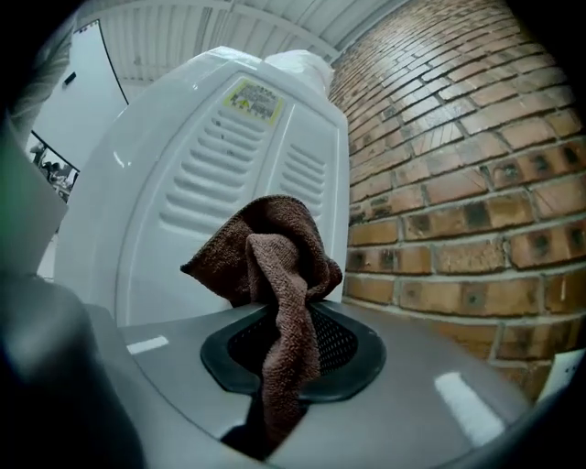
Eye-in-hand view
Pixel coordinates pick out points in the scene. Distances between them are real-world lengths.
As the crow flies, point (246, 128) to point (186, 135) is 5.6 centimetres.
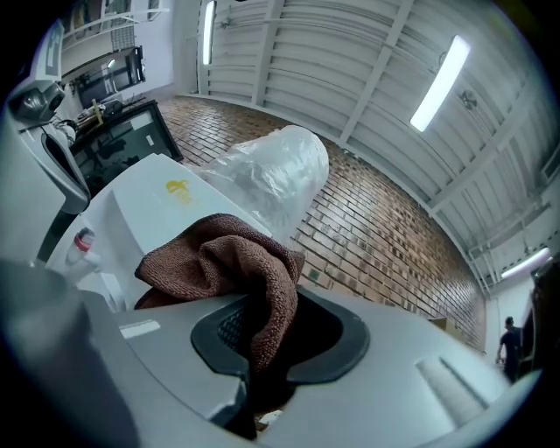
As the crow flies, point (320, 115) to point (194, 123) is 163.2 centimetres.
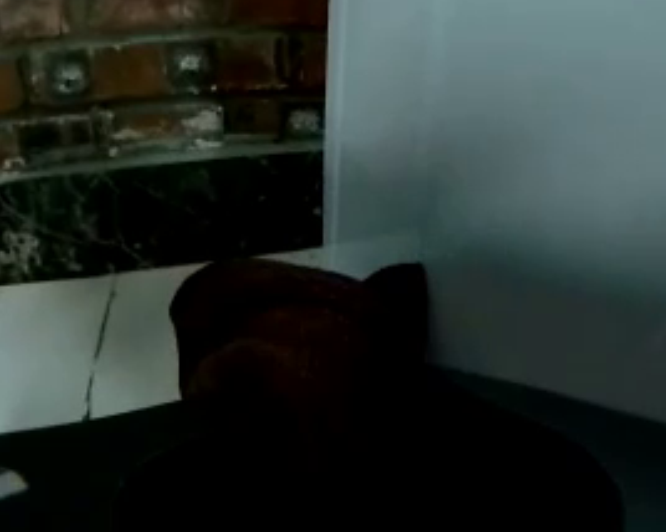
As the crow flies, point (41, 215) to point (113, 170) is 9.1 centimetres.
